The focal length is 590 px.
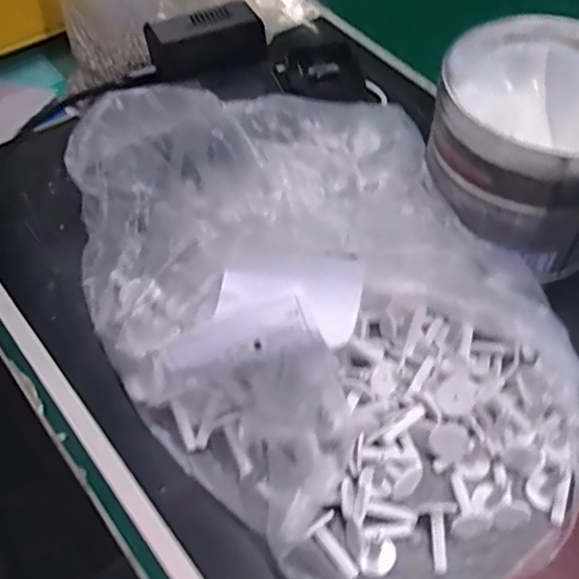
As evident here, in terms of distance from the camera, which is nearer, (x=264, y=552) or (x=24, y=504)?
(x=264, y=552)

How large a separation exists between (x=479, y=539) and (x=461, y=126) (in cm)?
22.6

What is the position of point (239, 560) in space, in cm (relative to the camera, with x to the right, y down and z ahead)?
(-2.5, 13.4, 28.2)

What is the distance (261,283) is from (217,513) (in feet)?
0.40

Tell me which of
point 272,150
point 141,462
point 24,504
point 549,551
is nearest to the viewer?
point 549,551

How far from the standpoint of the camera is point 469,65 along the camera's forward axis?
1.254 feet

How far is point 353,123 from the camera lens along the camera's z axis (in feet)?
1.33

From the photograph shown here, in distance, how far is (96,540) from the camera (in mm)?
1851

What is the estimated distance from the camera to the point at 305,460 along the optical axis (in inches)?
11.13

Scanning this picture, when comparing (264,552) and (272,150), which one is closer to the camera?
(264,552)

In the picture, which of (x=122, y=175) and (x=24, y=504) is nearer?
(x=122, y=175)

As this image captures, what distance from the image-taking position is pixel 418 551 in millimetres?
275

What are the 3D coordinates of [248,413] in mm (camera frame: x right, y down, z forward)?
(-21, 65, 307)

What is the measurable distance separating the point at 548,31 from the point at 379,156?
12.7 centimetres

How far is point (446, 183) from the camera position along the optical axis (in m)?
0.37

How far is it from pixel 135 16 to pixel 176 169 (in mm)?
157

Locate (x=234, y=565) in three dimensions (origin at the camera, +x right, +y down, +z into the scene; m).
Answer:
(-0.028, 0.136, 0.281)

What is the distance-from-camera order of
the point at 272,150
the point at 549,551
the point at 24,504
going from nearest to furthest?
the point at 549,551 → the point at 272,150 → the point at 24,504

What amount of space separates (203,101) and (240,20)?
0.300 feet

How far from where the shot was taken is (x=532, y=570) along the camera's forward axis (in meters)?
0.27

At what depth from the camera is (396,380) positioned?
313mm

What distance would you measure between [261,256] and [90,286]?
0.12m

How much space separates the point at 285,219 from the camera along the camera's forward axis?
1.089 ft
